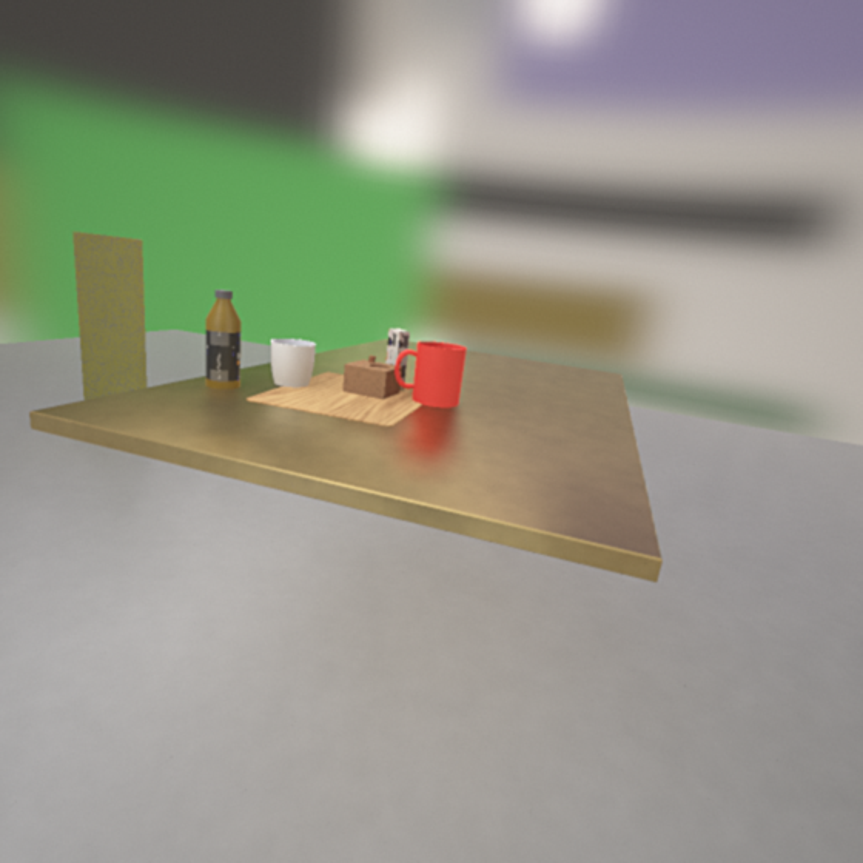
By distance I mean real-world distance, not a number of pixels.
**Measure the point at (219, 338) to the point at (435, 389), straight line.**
41.1 centimetres

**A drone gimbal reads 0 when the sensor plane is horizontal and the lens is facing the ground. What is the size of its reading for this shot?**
74 degrees

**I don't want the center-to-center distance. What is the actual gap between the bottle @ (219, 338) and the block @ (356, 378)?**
19.8 centimetres

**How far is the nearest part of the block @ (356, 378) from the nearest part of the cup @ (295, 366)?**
6.9 centimetres

